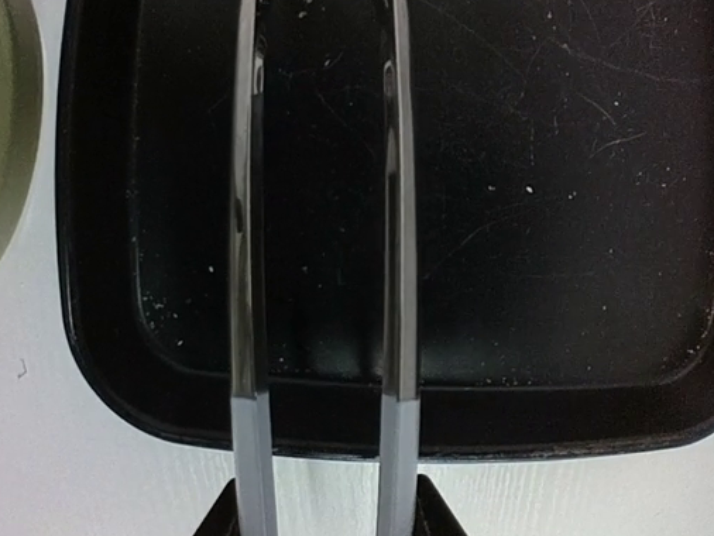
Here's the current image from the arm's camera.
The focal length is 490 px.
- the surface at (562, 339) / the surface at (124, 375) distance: 145 mm.
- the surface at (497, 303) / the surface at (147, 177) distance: 120 mm.
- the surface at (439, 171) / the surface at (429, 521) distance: 100 mm.
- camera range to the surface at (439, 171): 144 mm.
